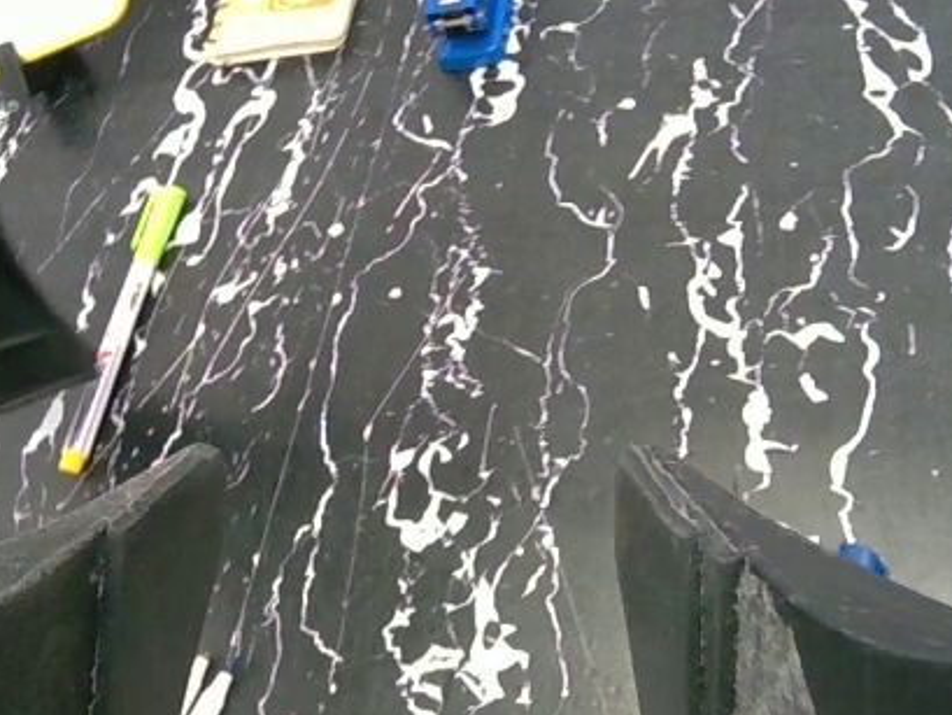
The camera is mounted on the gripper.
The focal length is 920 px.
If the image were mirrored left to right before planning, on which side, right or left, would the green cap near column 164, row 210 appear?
Right
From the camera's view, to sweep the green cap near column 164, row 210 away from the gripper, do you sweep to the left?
Yes
